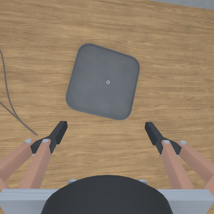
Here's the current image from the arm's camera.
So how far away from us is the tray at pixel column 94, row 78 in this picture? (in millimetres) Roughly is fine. 364
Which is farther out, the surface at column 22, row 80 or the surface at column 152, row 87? surface at column 152, row 87
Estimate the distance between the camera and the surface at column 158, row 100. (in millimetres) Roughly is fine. 397
